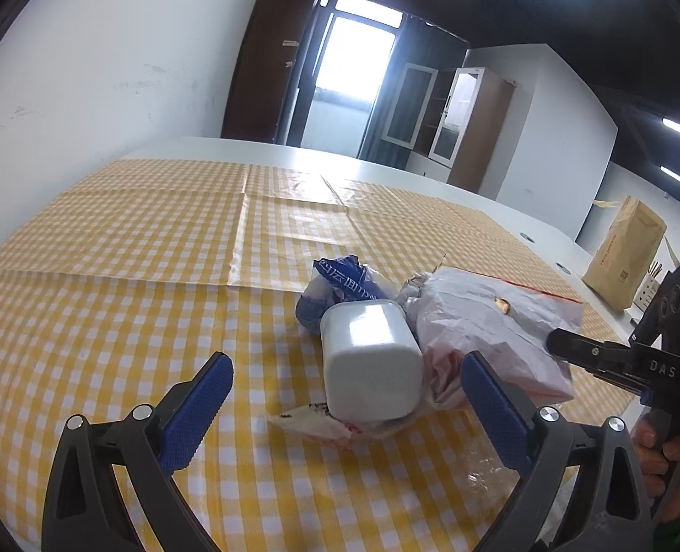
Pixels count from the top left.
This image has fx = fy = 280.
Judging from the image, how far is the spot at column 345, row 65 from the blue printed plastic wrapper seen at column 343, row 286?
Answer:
3653 millimeters
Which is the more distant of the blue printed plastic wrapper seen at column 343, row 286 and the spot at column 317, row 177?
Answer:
The spot at column 317, row 177
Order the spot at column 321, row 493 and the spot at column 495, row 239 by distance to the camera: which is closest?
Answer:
The spot at column 321, row 493
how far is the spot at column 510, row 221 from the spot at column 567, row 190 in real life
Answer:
2386 millimeters
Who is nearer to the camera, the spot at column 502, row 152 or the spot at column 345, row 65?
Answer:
The spot at column 502, row 152
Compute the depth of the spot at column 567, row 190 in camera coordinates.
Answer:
2280 millimeters
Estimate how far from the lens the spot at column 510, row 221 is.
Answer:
973 millimeters
